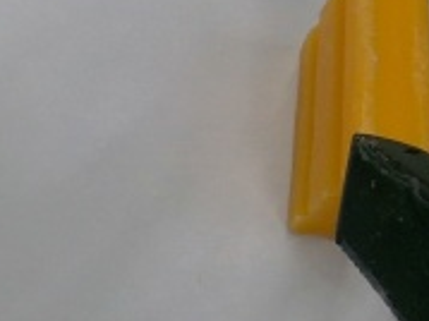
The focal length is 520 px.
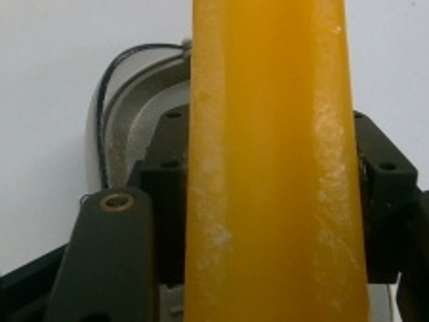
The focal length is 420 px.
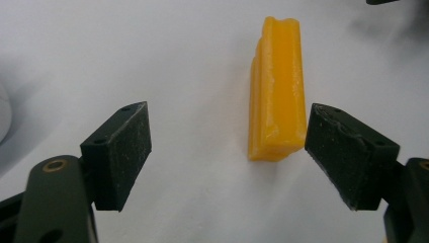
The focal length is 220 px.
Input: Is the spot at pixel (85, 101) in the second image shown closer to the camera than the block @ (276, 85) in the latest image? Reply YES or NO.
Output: NO
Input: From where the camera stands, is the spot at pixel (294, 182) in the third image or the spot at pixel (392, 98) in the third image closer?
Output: spot at pixel (294, 182) in the third image
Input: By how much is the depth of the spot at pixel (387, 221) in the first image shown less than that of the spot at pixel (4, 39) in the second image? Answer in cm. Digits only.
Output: 8.6
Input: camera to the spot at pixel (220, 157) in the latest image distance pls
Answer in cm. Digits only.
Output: 20.6
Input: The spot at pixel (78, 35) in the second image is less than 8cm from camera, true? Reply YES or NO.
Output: NO
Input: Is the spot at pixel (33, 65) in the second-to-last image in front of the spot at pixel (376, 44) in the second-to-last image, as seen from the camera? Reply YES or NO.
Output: YES
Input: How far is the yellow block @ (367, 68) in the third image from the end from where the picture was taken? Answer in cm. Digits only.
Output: 20.0
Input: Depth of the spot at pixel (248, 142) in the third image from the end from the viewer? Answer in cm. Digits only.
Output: 25.5
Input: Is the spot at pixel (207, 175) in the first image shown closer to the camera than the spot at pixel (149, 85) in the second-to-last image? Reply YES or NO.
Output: NO
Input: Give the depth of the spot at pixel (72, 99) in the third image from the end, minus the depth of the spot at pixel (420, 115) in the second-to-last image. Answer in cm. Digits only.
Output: 4.0
